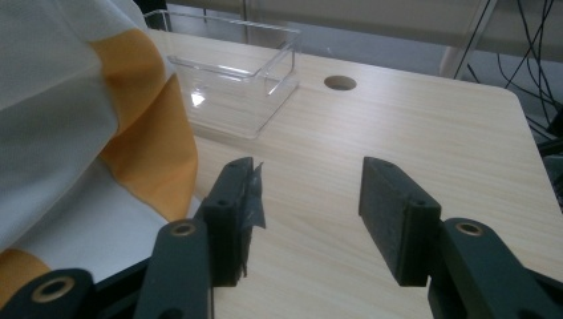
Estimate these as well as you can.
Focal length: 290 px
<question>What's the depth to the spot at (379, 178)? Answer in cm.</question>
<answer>8.5 centimeters</answer>
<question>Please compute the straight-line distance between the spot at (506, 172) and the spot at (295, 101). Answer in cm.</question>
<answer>26.1 centimeters</answer>
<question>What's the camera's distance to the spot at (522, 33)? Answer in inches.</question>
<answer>48.7 inches</answer>
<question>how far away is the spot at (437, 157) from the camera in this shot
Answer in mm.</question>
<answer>323 millimeters</answer>
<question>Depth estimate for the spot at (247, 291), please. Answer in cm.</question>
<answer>21.4 centimeters</answer>
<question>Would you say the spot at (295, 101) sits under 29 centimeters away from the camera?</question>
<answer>No</answer>
